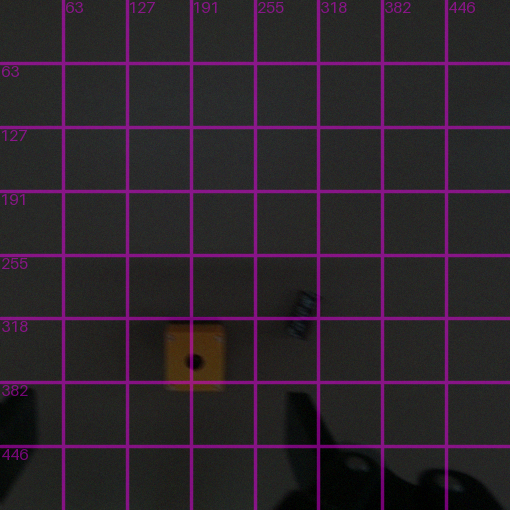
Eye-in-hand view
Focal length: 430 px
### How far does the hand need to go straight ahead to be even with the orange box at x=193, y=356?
About 37 cm along the axis.

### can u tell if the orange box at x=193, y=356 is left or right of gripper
Right, that's it.

